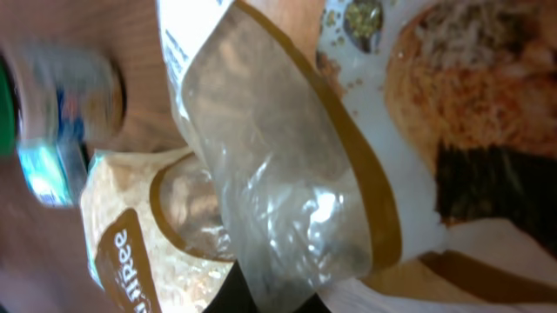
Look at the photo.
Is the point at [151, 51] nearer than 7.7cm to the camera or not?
No
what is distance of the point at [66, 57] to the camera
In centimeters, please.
17.0
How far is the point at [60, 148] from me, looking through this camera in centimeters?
22.6
